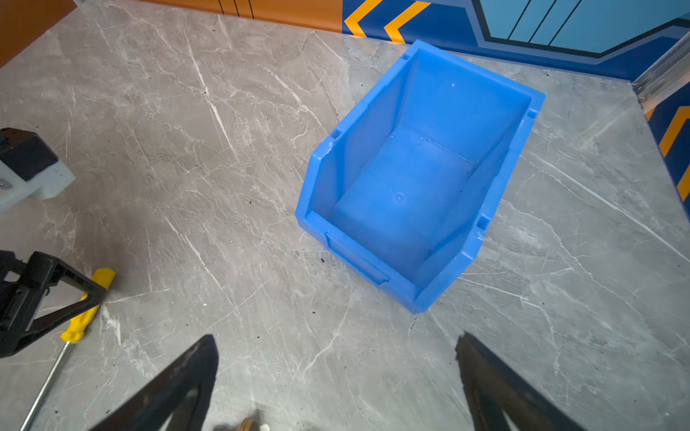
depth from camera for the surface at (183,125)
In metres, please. 0.380
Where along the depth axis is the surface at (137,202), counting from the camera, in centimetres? 32.2
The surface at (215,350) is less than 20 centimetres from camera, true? Yep
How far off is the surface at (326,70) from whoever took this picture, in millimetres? 440
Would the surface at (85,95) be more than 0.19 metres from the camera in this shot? Yep
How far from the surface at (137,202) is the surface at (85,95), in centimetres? 24.8
